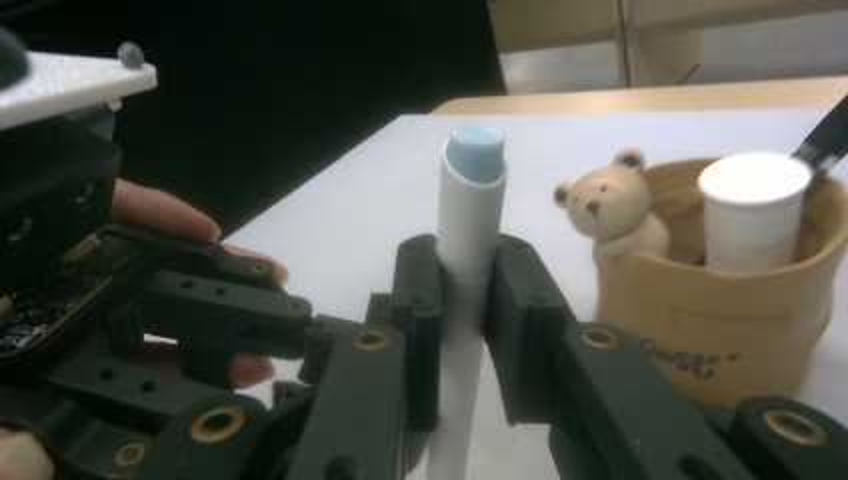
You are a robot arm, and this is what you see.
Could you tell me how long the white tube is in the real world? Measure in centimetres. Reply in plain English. Around 3.6 cm long.
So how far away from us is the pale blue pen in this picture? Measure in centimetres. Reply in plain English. Roughly 8.4 cm.
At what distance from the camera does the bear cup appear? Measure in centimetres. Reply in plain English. About 13.7 cm.
